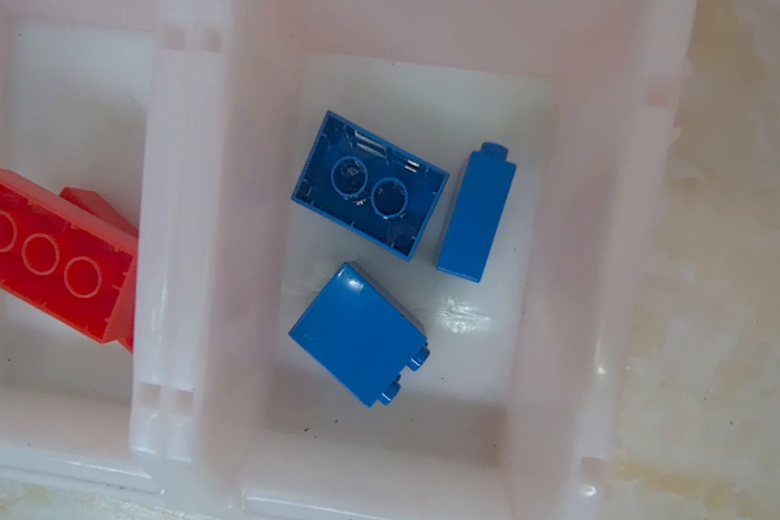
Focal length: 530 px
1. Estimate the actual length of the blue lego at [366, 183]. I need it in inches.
That's around 1.9 in.
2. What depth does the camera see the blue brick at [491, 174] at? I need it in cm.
About 17.4 cm.
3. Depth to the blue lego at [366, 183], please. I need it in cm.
18.8 cm or so.
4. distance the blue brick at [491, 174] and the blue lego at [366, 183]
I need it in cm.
About 4.4 cm apart.
